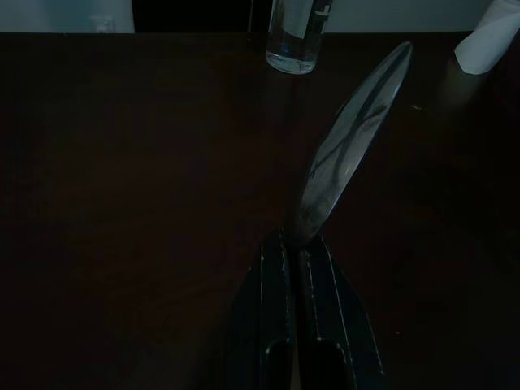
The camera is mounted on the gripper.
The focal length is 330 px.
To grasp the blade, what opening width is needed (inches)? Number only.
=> 0.4
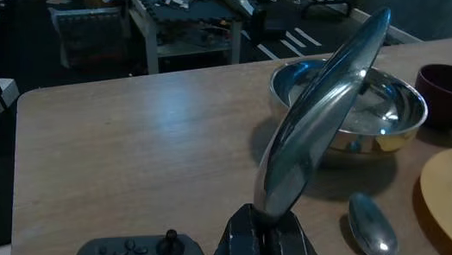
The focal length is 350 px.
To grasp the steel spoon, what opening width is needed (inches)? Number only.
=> 0.5
